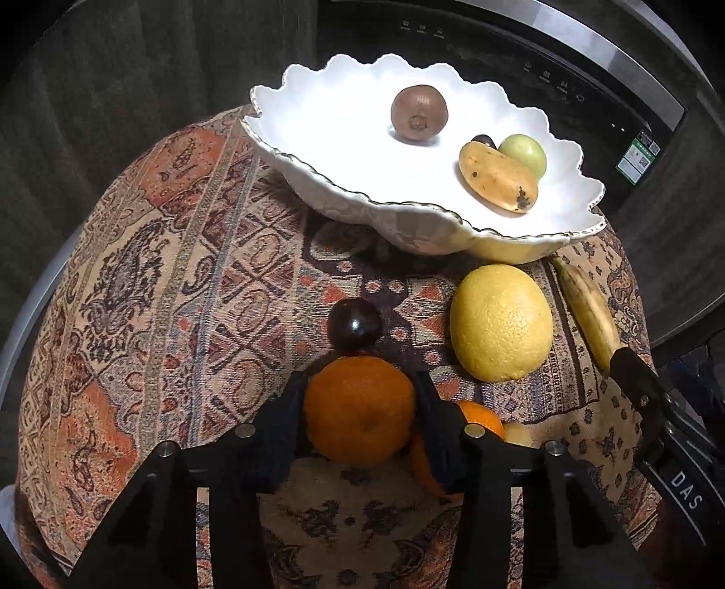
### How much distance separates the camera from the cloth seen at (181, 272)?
15.6 centimetres from the camera.

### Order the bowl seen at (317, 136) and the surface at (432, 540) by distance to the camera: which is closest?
The surface at (432, 540), by the look of it.

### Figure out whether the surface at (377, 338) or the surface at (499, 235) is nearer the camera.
Looks like the surface at (499, 235).

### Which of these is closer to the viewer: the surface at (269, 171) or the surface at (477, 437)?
Should be the surface at (477, 437).

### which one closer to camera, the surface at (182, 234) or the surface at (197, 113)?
The closer one is the surface at (182, 234).

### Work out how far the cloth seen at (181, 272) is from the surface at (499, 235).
roughly 18.5 centimetres

